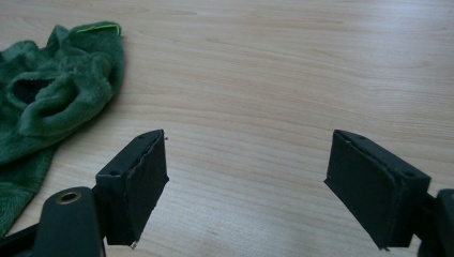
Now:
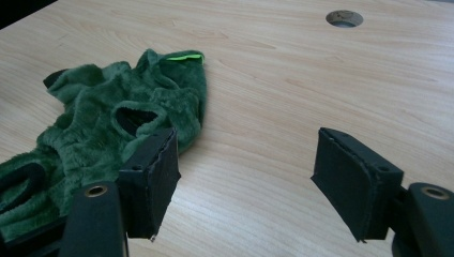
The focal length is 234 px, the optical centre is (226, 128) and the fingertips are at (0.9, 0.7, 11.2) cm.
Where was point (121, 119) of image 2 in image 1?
[19, 92]
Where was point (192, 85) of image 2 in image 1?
[105, 52]
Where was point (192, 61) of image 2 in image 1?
[105, 31]
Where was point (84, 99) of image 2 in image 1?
out of view
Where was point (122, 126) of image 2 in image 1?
[20, 99]
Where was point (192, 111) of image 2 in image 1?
[99, 71]
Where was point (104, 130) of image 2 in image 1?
[0, 106]
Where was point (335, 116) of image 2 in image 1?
[254, 63]
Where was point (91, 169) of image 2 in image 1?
out of view
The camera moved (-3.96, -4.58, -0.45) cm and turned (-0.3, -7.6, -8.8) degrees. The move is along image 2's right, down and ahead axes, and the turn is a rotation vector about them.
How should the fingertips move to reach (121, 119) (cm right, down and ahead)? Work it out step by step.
In image 1: (19, 92)
Lens distortion: small
Without the rotation = (19, 92) rotated by (0.3, 7.6, 8.8) degrees = (75, 68)
Parallax in y = 68 - 119 = -51 px
Pixels from centre = 68 - 128 = -60 px
Depth = (focal length * move down - pixels from centre * move ahead) / parallax = (234 * (-4.58) - (-60) * (-0.45)) / (-51) = (-1071.72 - 27) / (-51) = -1098.72 / (-51) = 21.5 cm
Right of the camera = (x - centre x) * depth / focal length = (121 - 226) * 21.5 / 234 = -9.6 cm
Down from the camera = (y - centre y) * depth / focal length = (119 - 128) * 21.5 / 234 = -0.8 cm
From the fingertips = (right, down, depth) - fingertips = (-9.6, -0.8, 21.5) - (0.9, 0.7, 11.2) = (-10.5, -1.5, 10.3) cm
Would closing now pinch that exact spot? no
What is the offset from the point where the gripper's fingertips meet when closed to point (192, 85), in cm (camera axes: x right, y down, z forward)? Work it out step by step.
In image 1: (105, 52)
Lens distortion: small
Without the rotation = (105, 52) rotated by (0.3, 7.6, 8.8) degrees = (154, 40)
Parallax in y = 40 - 85 = -45 px
Pixels from centre = 40 - 128 = -88 px
Depth = (focal length * move down - pixels from centre * move ahead) / parallax = (234 * (-4.58) - (-88) * (-0.45)) / (-45) = (-1071.72 - 39.6) / (-45) = -1111.32 / (-45) = 24.7 cm
Right of the camera = (x - centre x) * depth / focal length = (192 - 226) * 24.7 / 234 = -3.6 cm
Down from the camera = (y - centre y) * depth / focal length = (85 - 128) * 24.7 / 234 = -4.5 cm
From the fingertips = (right, down, depth) - fingertips = (-3.6, -4.5, 24.7) - (0.9, 0.7, 11.2) = (-4.5, -5.2, 13.5) cm
Would closing now pinch that exact spot? no
